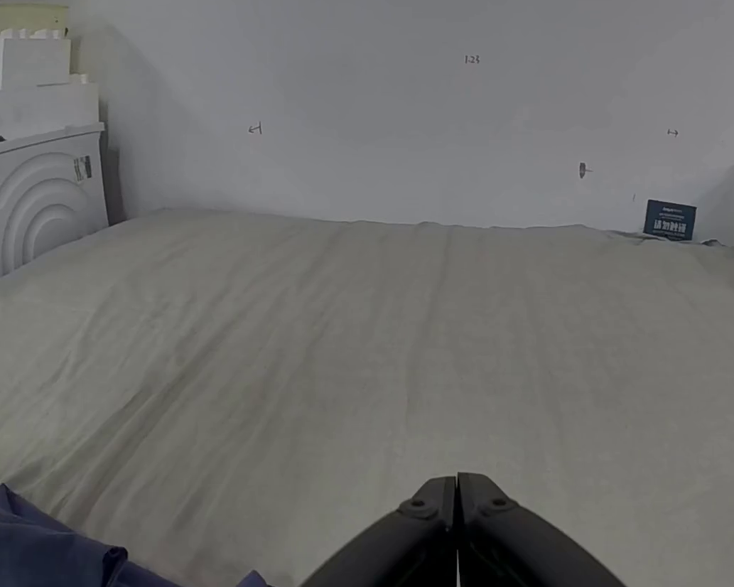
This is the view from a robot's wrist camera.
Please tell me the depth of point [609, 261] as seen from the camera. I need it in cm.
Answer: Its depth is about 73.5 cm.
farther from camera: point [416, 477] than point [482, 405]? Write 1 for yes and 0 for no.
Answer: 0
I want to know how far point [295, 182] is from the camera. I need it in cm.
Answer: The depth is 120.8 cm.
Given 200 cm, is point [412, 214] nearer the camera than that? Write 1 for yes and 0 for no.
Answer: 1
Of point [291, 201] and point [521, 149], which one is farther from the camera?
Answer: I'd go with point [291, 201].
Estimate, in the real 3D scene, the distance from point [295, 182] to point [412, 214]. I need it in cm.
Answer: Somewhere around 37.1 cm.
Say how far point [609, 261] is from point [521, 149]. I need it in cm.
Answer: About 44.7 cm.
Please estimate how far point [482, 405] lies from point [291, 201]. I need it in cm.
Answer: Close to 100.9 cm.
